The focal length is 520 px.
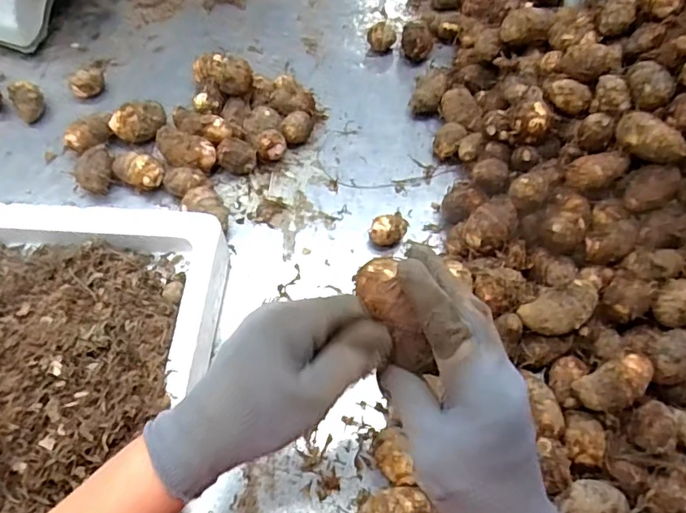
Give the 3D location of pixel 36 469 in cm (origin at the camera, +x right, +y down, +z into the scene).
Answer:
(-23.0, 16.0, 38.9)

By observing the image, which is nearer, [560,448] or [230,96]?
[560,448]

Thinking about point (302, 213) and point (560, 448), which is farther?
point (302, 213)

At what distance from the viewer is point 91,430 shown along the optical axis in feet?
1.311

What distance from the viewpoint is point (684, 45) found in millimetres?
540

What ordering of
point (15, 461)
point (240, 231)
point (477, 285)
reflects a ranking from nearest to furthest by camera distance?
point (15, 461)
point (477, 285)
point (240, 231)

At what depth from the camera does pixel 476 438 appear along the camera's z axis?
0.257 meters

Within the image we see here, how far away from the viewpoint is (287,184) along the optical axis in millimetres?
648

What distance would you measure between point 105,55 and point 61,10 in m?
0.135

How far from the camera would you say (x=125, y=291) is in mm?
486

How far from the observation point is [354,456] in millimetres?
481

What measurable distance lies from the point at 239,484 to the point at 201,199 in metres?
0.297

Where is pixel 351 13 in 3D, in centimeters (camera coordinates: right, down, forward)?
(1.4, -39.4, 84.0)

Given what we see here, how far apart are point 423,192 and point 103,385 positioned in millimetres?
418

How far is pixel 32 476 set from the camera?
1.271ft

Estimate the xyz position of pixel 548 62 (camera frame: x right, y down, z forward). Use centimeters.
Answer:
(25.4, -24.0, 64.2)

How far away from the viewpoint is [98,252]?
1.658 ft

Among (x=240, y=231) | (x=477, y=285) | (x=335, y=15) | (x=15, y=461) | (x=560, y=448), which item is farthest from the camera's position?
(x=335, y=15)

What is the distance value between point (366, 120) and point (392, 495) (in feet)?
1.576

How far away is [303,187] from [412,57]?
11.17 inches

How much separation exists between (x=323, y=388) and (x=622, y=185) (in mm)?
447

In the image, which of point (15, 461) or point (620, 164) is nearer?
point (15, 461)

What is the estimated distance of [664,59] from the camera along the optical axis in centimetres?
55.5
